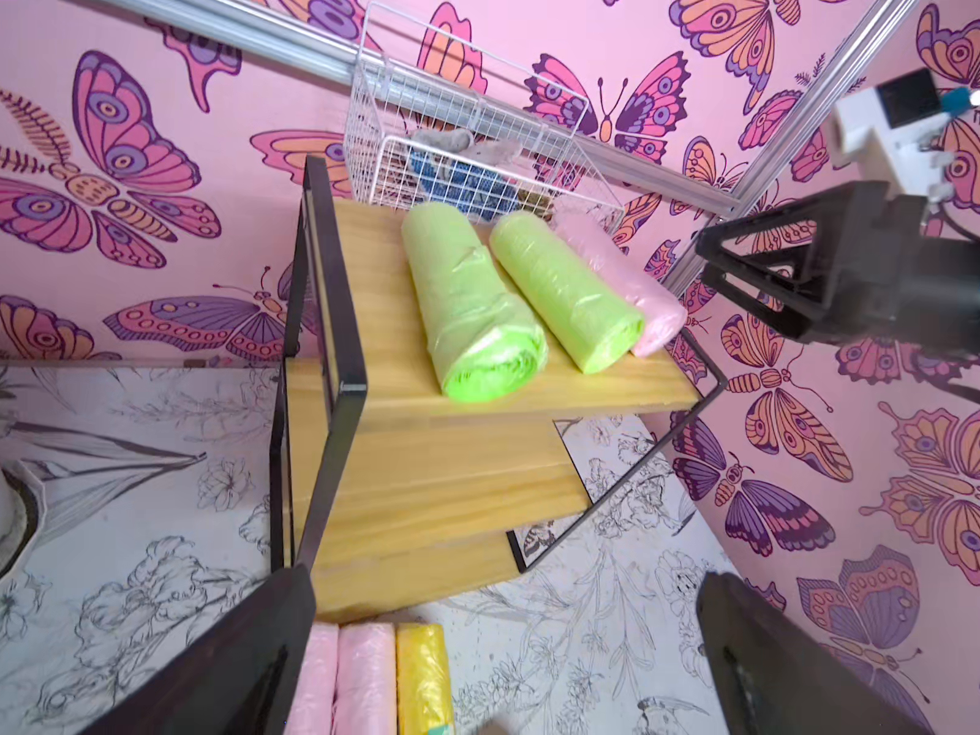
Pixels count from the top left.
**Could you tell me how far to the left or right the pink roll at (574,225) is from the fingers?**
6.0 centimetres to the right, more or less.

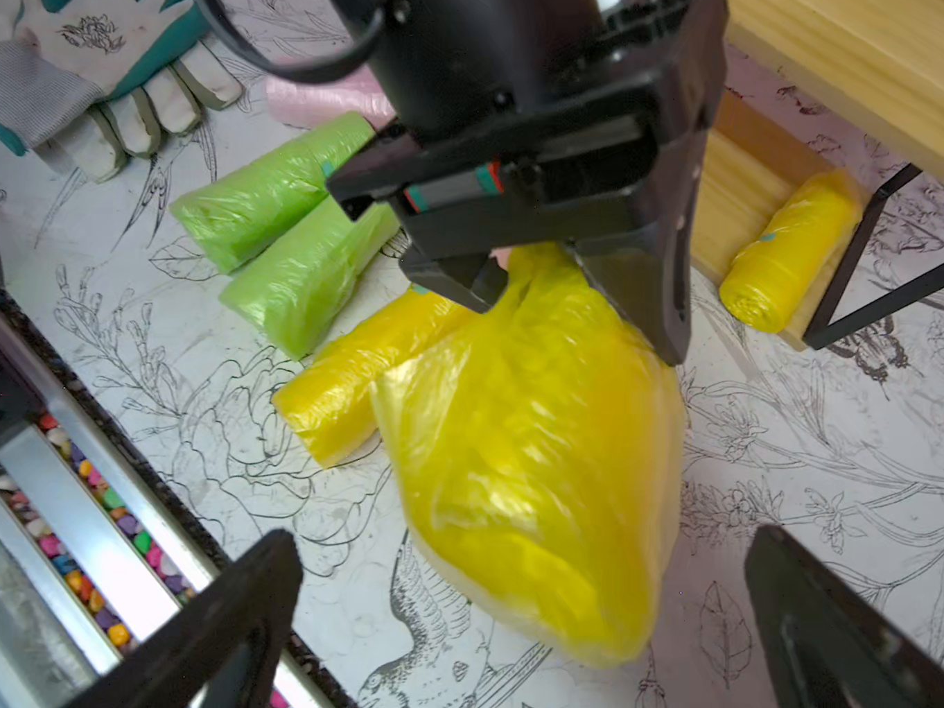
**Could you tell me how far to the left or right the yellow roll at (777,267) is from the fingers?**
18.7 centimetres to the right, more or less.

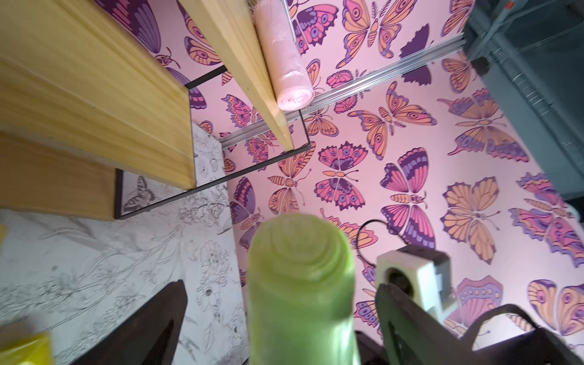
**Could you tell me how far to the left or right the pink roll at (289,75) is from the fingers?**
0.8 centimetres to the right, more or less.

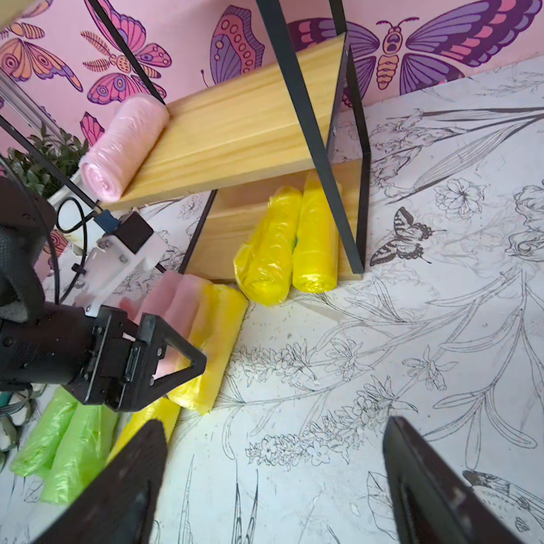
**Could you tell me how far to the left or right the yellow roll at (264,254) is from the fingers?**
1.4 centimetres to the left, more or less.

